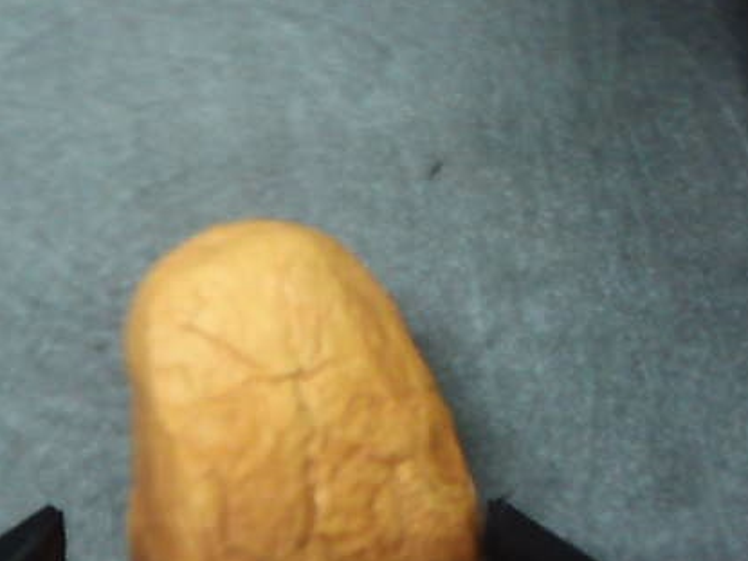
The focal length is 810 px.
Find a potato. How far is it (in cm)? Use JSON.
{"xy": [305, 520], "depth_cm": 10.8}
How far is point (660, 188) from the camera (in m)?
0.179
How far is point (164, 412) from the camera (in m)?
0.113
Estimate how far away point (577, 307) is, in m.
0.172
